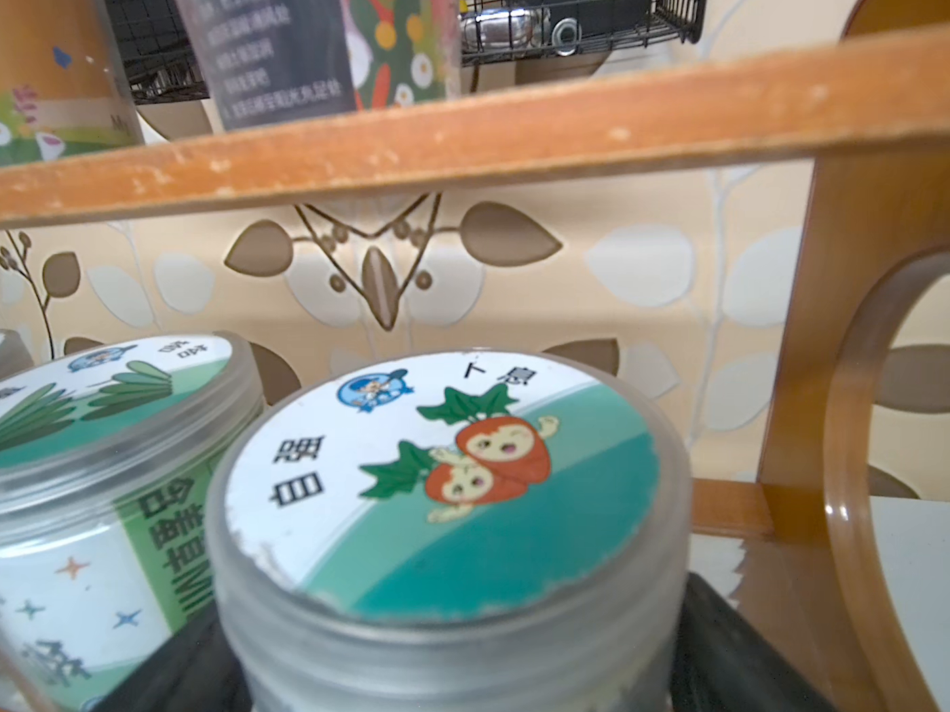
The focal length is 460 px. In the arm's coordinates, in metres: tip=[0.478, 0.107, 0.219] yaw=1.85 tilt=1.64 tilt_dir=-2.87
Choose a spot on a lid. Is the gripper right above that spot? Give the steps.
Lid: pixel (61, 437)
Spot straight below the gripper: (457, 607)
Error right in the picture ≈ -0.087 m
Error up in the picture ≈ 0.019 m
Picture right, in the arm's axes = (cos(yaw), sin(yaw)) = (cos(1.85), sin(1.85)) = (-0.276, 0.961)
Picture up, in the arm's axes = (-sin(yaw), cos(yaw)) = (-0.961, -0.276)
Move = error right × picture right + error up × picture up = -0.087 × (-0.276, 0.961) + 0.019 × (-0.961, -0.276) = (0.006, -0.089) m
New position = tip + move = (0.478, 0.107) + (0.006, -0.089) = (0.484, 0.018) m
Length of the move = √(0.006² + (-0.089)²) = 0.089 m
Lined up (within 0.02 m)? 0.089 ≥ 0.02, so no
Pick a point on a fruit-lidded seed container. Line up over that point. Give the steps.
Fruit-lidded seed container: pixel (47, 485)
Spot straight below the gripper: (457, 607)
Error right in the picture ≈ -0.085 m
Error up in the picture ≈ 0.010 m
Picture right, in the arm's axes = (cos(yaw), sin(yaw)) = (cos(1.85), sin(1.85)) = (-0.276, 0.961)
Picture up, in the arm's axes = (-sin(yaw), cos(yaw)) = (-0.961, -0.276)
Move = error right × picture right + error up × picture up = -0.085 × (-0.276, 0.961) + 0.010 × (-0.961, -0.276) = (0.014, -0.084) m
New position = tip + move = (0.478, 0.107) + (0.014, -0.084) = (0.492, 0.023) m
Length of the move = √(0.014² + (-0.084)²) = 0.085 m
Already lined up (within 0.02 m)? 0.085 ≥ 0.02, so no
